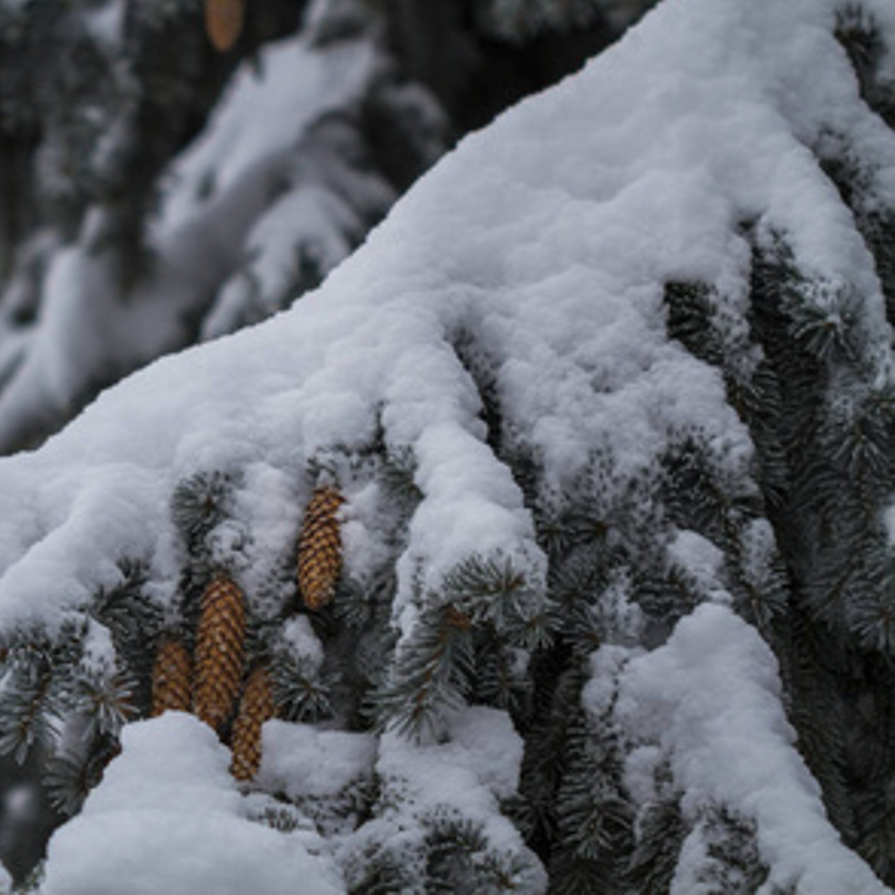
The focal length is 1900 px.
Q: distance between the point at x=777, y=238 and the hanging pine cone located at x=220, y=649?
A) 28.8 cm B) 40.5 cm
B
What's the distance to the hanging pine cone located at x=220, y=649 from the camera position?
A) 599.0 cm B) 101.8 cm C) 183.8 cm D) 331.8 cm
B
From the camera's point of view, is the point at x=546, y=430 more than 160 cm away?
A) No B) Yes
A
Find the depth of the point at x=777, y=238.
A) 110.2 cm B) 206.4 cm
A
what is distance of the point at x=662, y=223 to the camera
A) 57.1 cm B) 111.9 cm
B
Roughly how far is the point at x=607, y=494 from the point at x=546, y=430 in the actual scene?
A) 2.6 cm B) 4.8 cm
B
